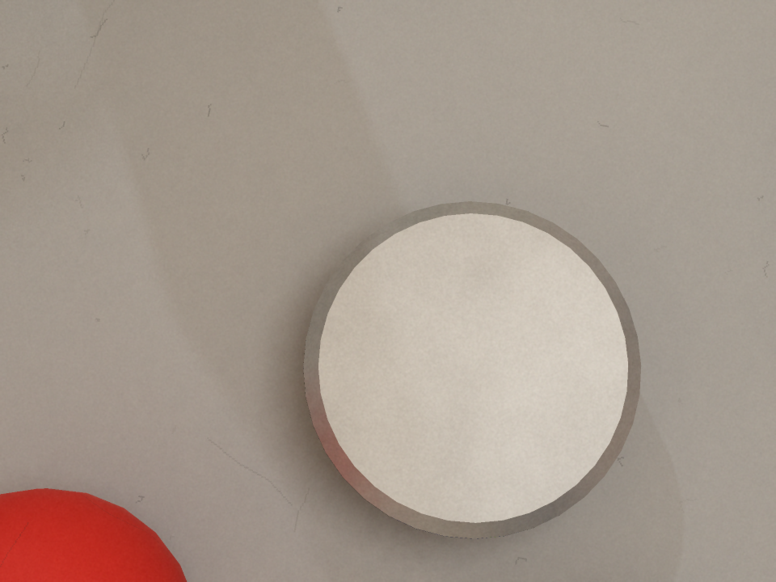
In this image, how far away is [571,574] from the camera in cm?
33.5

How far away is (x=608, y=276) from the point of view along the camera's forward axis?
31.5 cm

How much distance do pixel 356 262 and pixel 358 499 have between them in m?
0.069

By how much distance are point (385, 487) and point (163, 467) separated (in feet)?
0.231

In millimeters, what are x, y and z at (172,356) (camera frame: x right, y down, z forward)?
(-60, 18, 344)

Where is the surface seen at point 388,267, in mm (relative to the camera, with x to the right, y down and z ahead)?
(0, -6, 312)

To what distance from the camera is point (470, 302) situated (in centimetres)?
31.1

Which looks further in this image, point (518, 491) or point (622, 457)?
point (622, 457)

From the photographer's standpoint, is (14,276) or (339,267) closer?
(339,267)

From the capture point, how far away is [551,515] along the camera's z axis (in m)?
0.306

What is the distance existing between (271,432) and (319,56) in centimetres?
10.8

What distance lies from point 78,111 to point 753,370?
0.667 feet

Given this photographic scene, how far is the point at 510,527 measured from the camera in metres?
0.305

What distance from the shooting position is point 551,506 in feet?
0.999

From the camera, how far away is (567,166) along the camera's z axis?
13.85 inches

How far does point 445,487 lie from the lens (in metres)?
0.304

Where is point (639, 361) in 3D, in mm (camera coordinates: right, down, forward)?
(63, 18, 312)

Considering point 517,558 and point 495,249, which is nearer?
point 495,249

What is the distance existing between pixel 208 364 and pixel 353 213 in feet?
0.192

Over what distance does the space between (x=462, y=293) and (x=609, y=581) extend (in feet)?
0.299

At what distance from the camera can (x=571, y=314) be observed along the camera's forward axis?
0.310 metres
